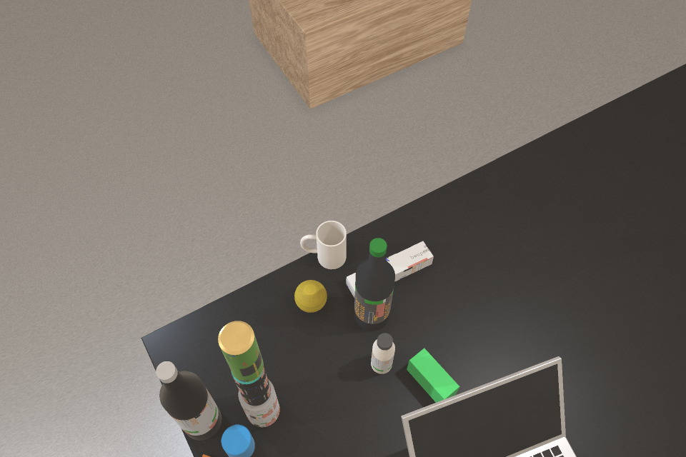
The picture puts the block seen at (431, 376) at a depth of 4.0 ft.
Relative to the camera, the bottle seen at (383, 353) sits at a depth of 3.9 ft.
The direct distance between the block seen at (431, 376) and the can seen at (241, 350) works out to 1.5 ft.
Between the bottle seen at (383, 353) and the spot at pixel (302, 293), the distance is 0.7 ft.
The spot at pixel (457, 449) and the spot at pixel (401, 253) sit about 1.4 ft from each other.
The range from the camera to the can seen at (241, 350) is 3.0 ft.
